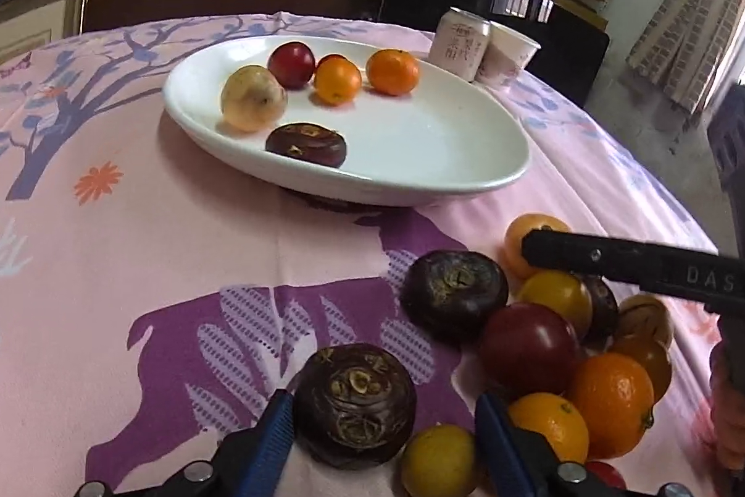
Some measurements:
would the dark round fruit seen at (355, 403) be more than 0.08 m across
(Y/N)
N
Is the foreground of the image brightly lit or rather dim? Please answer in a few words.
Rather dim
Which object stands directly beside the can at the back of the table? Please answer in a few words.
A white patterned cup
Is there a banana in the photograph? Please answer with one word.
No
